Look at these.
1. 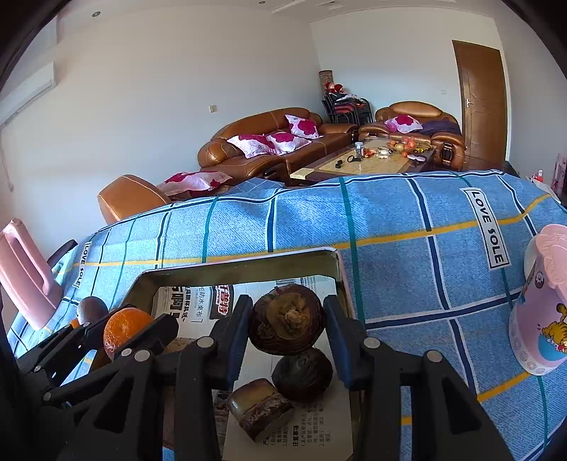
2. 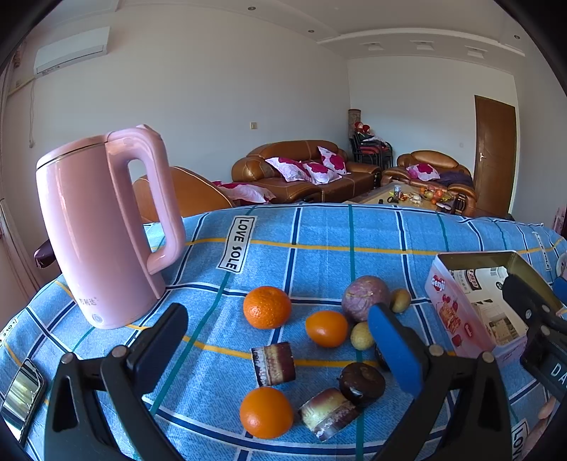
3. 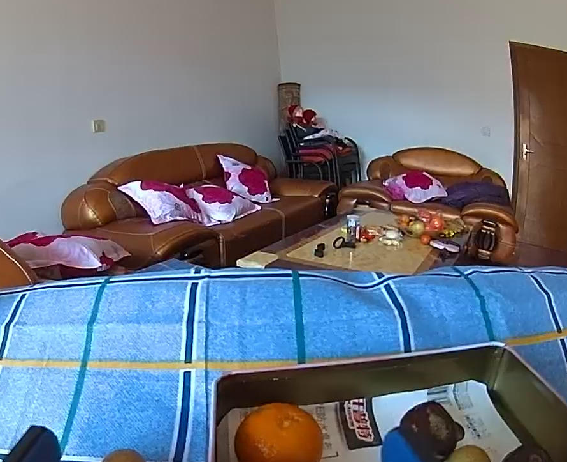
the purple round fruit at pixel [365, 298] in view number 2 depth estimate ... 6.9 inches
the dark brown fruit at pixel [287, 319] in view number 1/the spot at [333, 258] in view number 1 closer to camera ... The dark brown fruit at pixel [287, 319] in view number 1
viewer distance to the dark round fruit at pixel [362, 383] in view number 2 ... 4.3 inches
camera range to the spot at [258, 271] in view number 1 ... 7.5 inches
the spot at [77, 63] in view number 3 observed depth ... 87.5 inches
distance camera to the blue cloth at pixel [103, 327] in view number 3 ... 10.2 inches
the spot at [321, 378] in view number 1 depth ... 4.2 inches
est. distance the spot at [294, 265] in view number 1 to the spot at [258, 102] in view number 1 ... 123.2 inches
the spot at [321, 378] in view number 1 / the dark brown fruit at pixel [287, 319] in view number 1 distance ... 1.8 inches
